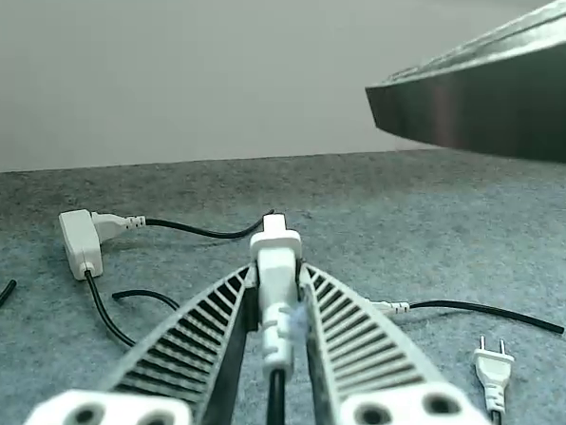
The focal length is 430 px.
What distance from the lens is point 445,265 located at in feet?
1.297

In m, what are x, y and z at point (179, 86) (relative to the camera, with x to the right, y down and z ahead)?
(-0.106, -0.129, 0.441)

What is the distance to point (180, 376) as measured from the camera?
8.7 cm

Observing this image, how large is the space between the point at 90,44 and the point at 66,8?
0.034 metres

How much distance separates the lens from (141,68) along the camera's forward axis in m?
0.422

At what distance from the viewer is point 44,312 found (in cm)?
31.2

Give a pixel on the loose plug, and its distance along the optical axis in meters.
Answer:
(492, 363), 0.284 meters

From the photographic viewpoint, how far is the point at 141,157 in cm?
46.4

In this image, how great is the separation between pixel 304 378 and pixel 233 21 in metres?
0.340

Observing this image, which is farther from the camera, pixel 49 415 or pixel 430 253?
pixel 430 253

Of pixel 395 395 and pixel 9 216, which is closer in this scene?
pixel 395 395

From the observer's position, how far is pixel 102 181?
0.469 m

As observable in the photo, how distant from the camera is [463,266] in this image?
396mm

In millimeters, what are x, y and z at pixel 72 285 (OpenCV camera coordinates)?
(-164, 57, 339)

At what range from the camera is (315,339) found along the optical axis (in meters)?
0.099

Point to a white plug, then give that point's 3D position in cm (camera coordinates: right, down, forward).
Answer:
[274, 252], at (-0.3, 1.3, 13.7)

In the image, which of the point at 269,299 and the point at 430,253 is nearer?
the point at 269,299

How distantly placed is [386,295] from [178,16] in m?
0.319

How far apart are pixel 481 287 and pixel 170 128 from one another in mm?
341
